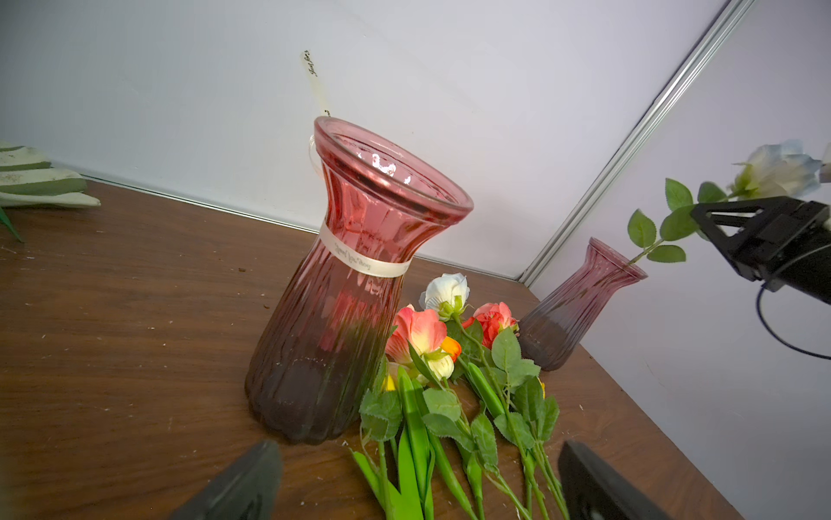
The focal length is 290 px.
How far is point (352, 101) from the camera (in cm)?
44.1
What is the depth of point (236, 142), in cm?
42.1
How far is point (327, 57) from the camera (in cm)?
39.9
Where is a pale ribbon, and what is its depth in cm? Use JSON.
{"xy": [364, 263], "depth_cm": 17.0}
